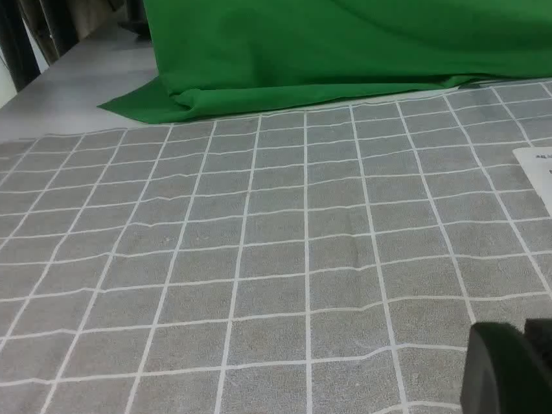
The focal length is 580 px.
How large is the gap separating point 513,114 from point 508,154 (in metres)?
0.074

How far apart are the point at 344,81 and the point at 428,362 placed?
417 mm

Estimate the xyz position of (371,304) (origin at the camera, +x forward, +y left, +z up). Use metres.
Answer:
(0.353, -0.058, -0.059)

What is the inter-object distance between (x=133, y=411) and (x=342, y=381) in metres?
0.113

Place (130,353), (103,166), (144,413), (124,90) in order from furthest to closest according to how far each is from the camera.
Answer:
(124,90) → (103,166) → (130,353) → (144,413)

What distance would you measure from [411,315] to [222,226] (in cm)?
17.5

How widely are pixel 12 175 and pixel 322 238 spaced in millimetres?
355

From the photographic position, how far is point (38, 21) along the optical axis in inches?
40.66

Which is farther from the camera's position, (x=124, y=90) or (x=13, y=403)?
(x=124, y=90)

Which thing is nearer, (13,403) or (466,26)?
(13,403)

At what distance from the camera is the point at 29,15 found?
1018mm

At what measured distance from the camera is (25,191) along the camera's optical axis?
567 millimetres

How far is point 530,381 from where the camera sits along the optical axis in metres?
0.092

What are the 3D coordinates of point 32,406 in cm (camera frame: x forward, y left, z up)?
(33.2, 13.6, -11.2)

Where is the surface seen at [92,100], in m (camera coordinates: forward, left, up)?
(0.752, 0.230, 0.134)

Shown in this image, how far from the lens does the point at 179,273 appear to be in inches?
16.24

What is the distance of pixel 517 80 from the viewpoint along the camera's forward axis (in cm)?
58.9

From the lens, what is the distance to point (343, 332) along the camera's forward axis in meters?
0.337

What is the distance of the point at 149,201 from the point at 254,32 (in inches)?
9.59

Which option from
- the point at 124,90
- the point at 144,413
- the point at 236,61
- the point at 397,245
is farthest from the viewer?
the point at 124,90

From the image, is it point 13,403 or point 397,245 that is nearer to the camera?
point 13,403

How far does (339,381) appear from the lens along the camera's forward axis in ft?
1.007

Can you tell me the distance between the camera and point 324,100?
25.07 inches
